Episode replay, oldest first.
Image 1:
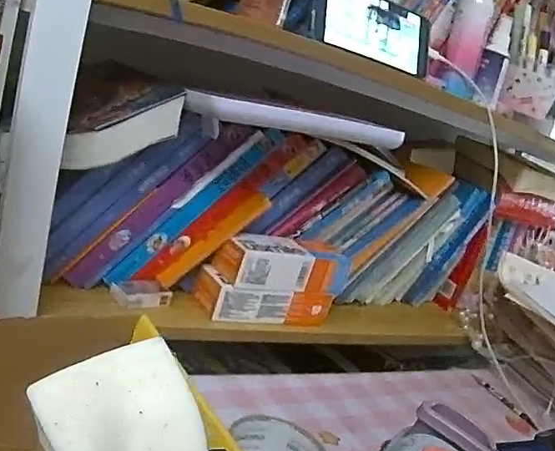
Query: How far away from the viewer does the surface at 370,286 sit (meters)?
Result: 0.788 m
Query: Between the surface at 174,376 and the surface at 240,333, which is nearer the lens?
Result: the surface at 174,376
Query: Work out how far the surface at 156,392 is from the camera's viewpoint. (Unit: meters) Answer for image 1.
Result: 0.139 m
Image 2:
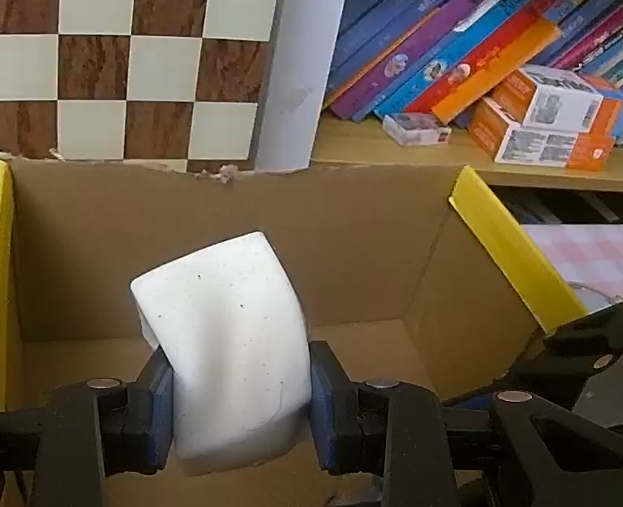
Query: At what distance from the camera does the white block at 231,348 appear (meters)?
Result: 0.140 m
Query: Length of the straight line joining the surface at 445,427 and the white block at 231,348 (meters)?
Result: 0.059 m
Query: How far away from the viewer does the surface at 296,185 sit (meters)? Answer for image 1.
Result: 0.677 m
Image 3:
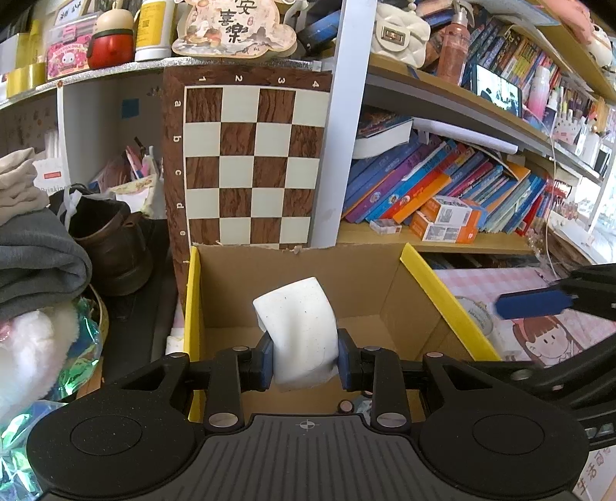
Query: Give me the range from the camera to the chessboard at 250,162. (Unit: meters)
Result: 0.240 m
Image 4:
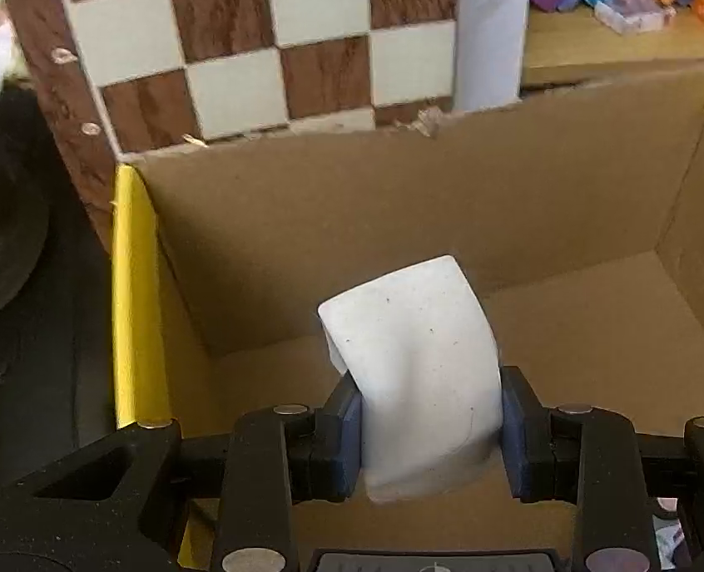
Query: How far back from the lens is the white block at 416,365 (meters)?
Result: 0.139 m
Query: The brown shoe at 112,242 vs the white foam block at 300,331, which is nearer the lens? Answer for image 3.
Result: the white foam block
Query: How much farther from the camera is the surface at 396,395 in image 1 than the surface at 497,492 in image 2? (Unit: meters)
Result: 0.594 m
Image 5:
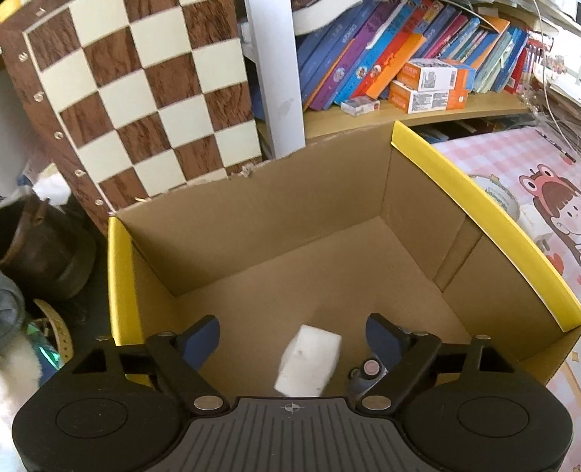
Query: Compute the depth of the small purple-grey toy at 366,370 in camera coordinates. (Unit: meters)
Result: 0.162 m
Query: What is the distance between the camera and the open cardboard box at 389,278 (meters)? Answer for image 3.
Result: 0.344 m
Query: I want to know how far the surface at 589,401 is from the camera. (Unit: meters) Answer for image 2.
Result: 0.164 m
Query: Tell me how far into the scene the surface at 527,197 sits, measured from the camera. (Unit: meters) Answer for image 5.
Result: 0.312 m
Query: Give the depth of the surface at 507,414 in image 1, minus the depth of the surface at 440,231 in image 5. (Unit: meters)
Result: 0.510 m
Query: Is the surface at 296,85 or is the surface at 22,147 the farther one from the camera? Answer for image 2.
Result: the surface at 296,85
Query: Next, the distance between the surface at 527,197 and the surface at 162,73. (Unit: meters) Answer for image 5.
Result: 0.459 m
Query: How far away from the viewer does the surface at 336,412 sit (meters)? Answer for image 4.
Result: 0.114 m
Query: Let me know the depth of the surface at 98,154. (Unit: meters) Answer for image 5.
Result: 0.154 m
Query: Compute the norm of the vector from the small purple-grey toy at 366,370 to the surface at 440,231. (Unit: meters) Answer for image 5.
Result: 0.127 m
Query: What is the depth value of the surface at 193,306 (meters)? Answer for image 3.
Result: 0.201 m
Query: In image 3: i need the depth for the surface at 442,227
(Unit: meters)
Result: 0.496 m
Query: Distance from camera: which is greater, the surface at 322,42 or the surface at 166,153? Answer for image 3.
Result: the surface at 322,42
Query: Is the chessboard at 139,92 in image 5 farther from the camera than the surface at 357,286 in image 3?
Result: nope
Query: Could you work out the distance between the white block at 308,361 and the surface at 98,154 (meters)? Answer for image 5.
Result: 0.198 m
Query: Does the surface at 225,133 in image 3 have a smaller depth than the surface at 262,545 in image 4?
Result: nope
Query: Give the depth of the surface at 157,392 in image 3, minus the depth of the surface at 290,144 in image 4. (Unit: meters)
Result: -0.128 m
